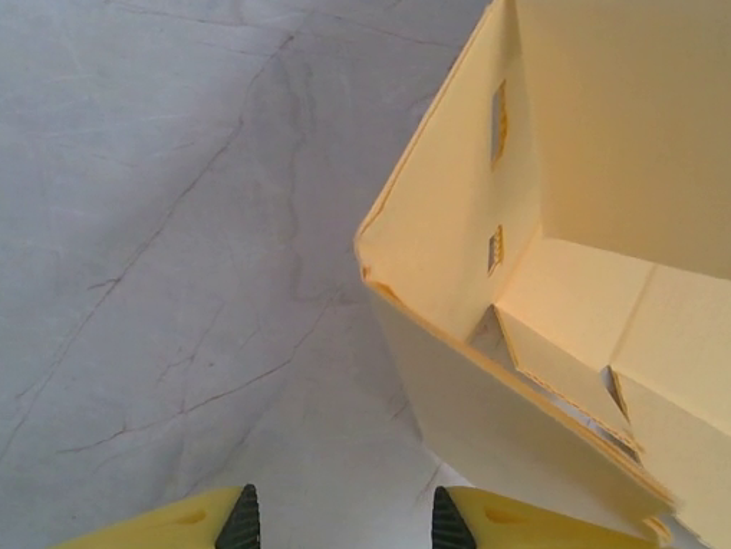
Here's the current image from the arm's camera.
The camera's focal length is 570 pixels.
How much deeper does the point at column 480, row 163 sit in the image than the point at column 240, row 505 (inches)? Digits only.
1.0
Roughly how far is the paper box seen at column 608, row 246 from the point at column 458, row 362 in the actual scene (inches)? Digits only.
1.9
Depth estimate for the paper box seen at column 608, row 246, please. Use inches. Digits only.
4.3
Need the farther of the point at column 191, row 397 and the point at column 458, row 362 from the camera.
point at column 191, row 397
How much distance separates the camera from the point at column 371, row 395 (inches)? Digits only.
6.0
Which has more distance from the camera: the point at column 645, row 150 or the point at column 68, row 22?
point at column 68, row 22
